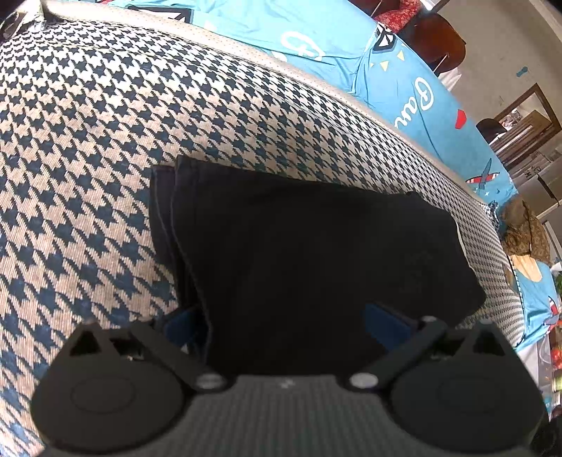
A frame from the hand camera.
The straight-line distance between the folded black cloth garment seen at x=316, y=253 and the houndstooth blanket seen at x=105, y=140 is 8 in.
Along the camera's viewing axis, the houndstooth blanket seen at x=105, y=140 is 7 in out.
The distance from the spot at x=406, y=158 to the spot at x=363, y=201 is 10 in.
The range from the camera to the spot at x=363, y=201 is 11 in.
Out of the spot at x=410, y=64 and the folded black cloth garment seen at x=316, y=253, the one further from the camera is the spot at x=410, y=64.
